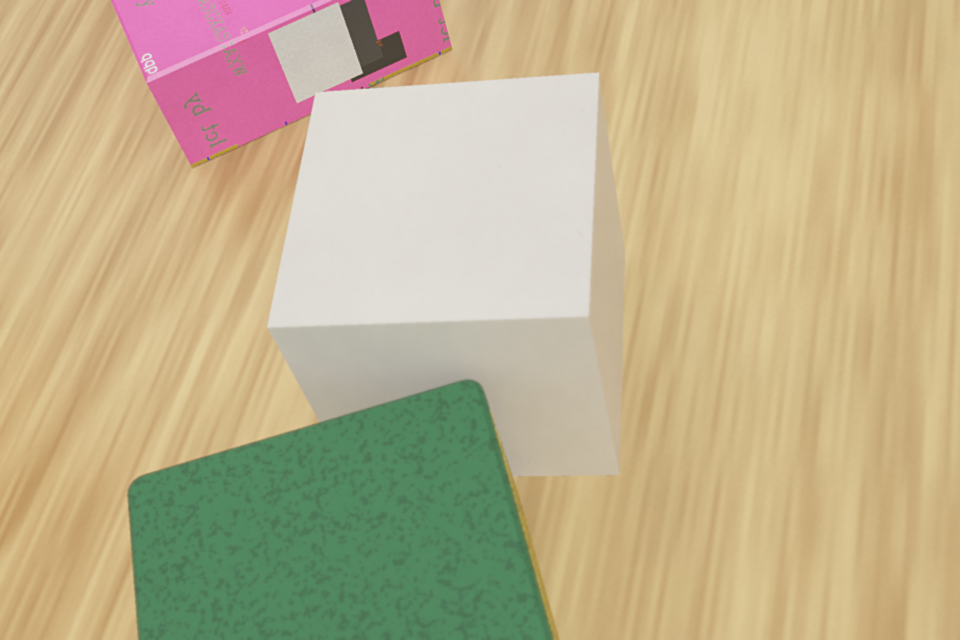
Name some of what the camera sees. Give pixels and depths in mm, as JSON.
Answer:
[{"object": "cube", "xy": [463, 261], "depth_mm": 215}]

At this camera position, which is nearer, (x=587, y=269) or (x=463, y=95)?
(x=587, y=269)

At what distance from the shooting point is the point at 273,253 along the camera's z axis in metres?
0.293

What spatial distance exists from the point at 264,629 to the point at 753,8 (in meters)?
0.190

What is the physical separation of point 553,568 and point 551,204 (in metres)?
0.067

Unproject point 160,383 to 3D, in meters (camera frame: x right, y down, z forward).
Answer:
(-0.067, 0.013, 0.278)

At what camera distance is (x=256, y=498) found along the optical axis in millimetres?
211

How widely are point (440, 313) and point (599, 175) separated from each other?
0.041m

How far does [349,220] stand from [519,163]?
0.100 feet

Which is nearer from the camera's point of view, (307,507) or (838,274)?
(307,507)

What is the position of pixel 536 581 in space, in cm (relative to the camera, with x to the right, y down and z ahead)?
(0.8, 3.9, 19.6)

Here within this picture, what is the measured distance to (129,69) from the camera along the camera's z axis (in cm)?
33.7

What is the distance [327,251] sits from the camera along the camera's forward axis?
22.1 centimetres

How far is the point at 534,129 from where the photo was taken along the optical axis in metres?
0.228

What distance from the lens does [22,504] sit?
0.267 m

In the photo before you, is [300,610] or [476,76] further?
[476,76]

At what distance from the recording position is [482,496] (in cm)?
20.4

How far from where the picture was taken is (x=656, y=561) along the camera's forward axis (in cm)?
23.5
